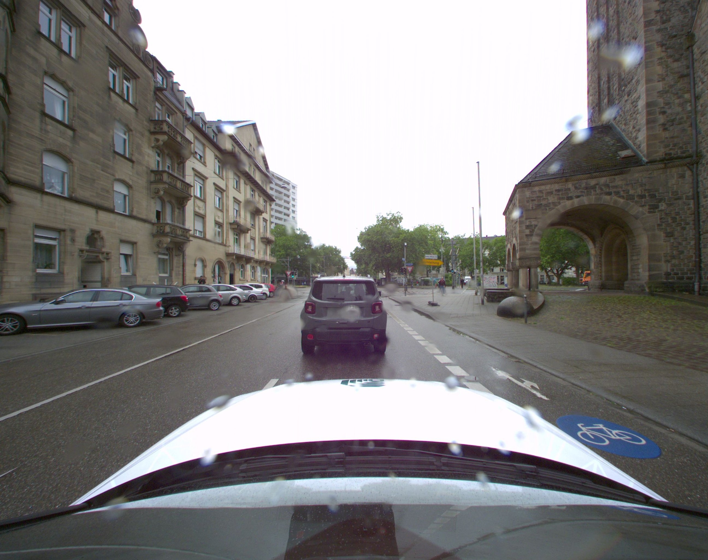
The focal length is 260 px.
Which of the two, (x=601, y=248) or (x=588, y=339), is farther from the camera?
(x=601, y=248)

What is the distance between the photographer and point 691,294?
35.2 feet

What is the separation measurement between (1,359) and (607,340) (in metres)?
13.8

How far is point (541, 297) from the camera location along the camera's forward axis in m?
12.4

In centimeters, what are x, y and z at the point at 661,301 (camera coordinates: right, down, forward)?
(1235, 94, 1082)

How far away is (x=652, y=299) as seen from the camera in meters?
11.6

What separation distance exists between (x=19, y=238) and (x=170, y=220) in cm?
1002

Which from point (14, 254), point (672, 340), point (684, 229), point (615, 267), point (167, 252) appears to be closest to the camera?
point (672, 340)

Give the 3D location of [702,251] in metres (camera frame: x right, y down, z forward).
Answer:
(15.56, -1.17, 11.99)

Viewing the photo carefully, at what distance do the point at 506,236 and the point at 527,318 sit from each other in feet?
45.3

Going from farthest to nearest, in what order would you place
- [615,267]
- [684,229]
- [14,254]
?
[615,267] > [684,229] > [14,254]

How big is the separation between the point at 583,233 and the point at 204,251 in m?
31.5

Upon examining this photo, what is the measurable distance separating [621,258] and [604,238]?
1517 millimetres

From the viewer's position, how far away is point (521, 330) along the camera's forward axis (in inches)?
301

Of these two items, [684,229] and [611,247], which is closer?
[684,229]

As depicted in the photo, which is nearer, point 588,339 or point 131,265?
point 588,339

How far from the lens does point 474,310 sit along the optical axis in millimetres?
12330

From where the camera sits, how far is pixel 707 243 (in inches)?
462

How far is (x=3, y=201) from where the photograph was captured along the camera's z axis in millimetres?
10179

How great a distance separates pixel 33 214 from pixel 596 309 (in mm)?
23914

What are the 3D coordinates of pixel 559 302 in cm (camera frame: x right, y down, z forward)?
(904, 106, 1195)

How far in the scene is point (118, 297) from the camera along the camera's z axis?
958 cm

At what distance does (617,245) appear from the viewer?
54.7 feet
